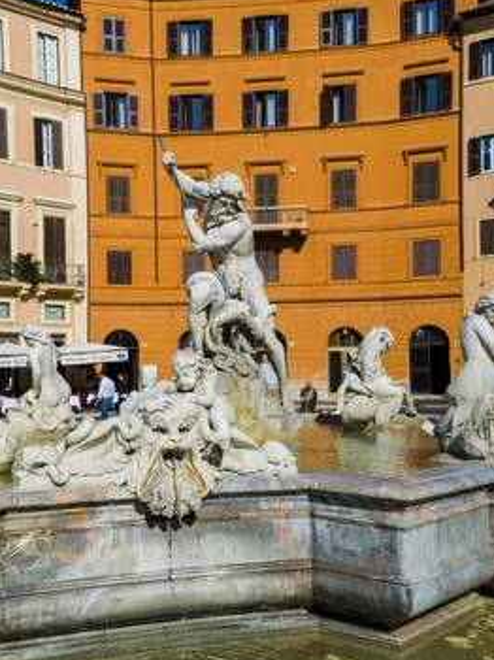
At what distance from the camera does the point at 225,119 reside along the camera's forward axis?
1200 inches

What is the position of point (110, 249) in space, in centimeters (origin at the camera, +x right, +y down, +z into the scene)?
(-540, -316, 2985)

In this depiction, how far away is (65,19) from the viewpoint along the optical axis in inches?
1169

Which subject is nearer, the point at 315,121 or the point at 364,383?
the point at 364,383

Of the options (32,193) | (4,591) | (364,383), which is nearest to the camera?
(4,591)

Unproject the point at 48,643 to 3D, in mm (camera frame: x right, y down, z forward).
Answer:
(-1019, 1607, 3843)

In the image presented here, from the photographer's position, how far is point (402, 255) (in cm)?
2916

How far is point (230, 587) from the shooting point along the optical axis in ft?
13.5

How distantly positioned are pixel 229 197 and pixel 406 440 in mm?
3068

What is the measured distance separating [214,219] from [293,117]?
23.4 metres

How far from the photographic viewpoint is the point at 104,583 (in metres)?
3.94

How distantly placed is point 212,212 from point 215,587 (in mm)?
4751

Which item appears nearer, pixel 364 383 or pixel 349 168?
pixel 364 383

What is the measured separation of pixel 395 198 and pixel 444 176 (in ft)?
6.51

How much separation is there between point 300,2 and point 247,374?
2610cm

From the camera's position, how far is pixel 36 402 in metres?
7.80

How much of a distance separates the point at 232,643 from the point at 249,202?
27074 mm

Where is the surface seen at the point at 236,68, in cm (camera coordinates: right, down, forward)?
(-42, -1045, 3041)

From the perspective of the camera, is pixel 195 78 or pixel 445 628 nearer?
pixel 445 628

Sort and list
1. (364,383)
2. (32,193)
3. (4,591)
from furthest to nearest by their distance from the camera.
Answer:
(32,193) > (364,383) > (4,591)

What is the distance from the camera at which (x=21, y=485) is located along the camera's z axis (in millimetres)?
3883

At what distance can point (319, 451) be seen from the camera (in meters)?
6.49

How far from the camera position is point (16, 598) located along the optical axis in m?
3.79
